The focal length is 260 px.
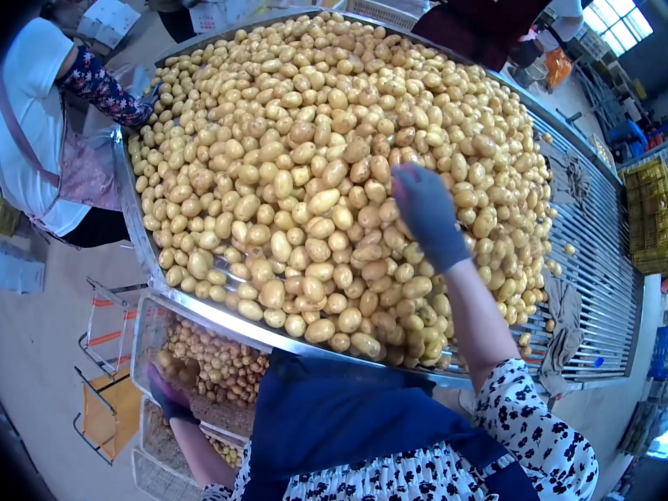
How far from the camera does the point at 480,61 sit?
23.47 inches

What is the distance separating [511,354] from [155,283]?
0.650 m

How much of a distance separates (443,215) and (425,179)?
2.39 inches

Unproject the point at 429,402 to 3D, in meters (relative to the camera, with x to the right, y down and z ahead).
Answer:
(0.112, 0.185, 0.256)

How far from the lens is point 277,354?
48.1 cm

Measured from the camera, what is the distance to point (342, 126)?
45.8cm

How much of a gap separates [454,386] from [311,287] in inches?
14.79

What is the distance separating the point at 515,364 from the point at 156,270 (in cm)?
66.1

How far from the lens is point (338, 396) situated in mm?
279

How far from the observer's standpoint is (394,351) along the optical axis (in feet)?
1.595

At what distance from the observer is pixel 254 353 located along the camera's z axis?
2.884ft

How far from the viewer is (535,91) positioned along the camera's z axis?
1.865 metres

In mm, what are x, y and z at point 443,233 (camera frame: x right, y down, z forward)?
(142, -22, 313)

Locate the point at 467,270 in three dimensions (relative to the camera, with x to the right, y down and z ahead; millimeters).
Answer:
(172, 27, 300)

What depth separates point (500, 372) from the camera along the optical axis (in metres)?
0.251

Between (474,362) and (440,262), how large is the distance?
0.512 ft

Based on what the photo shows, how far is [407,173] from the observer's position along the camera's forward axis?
34.2cm
